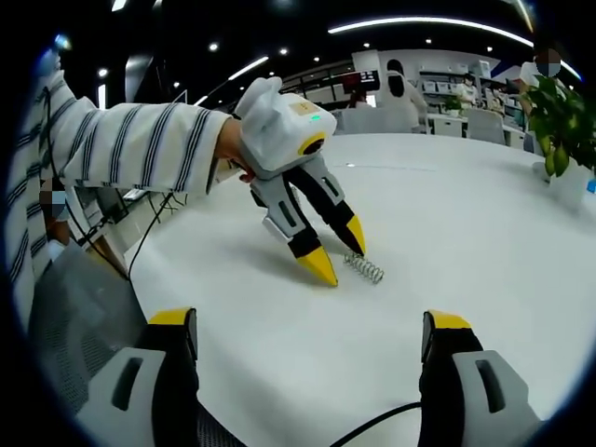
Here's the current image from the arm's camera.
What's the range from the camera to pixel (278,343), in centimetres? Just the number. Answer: 15.6
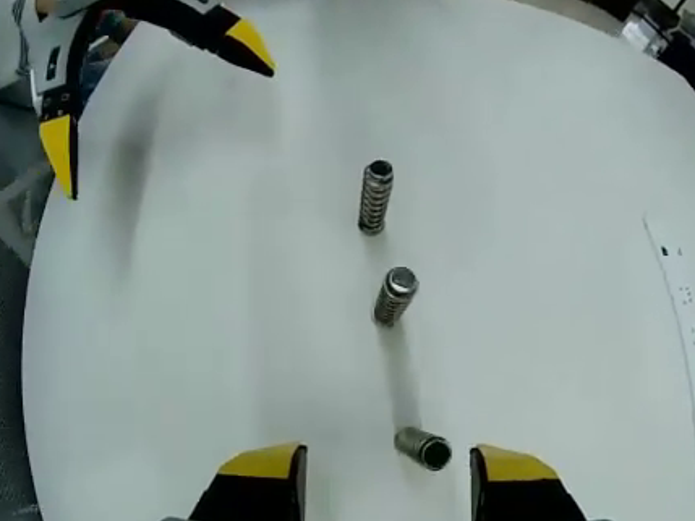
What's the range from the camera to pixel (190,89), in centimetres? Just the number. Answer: 27.6
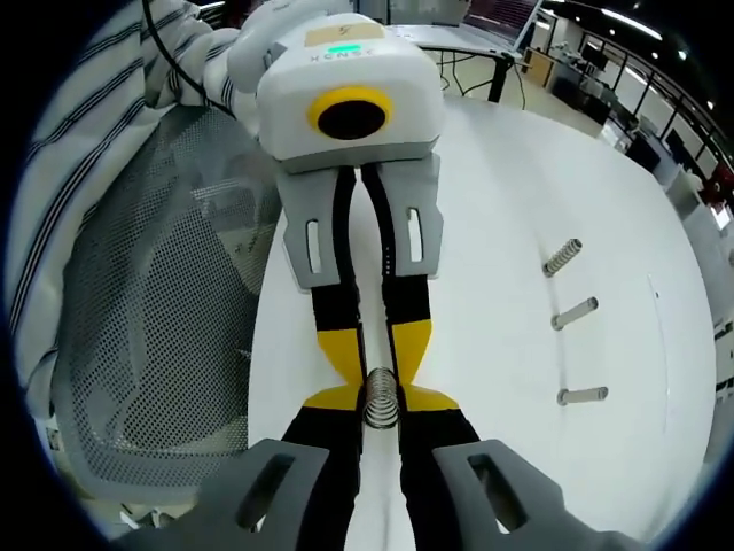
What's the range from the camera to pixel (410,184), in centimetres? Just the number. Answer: 11.2
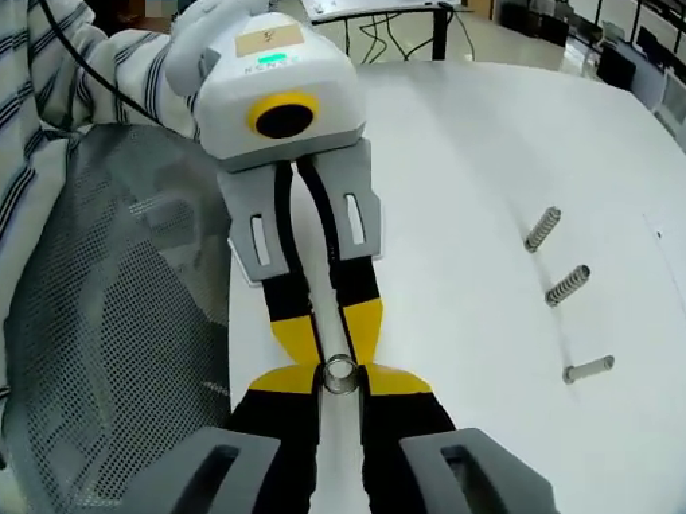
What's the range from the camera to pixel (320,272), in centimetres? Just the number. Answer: 25.4
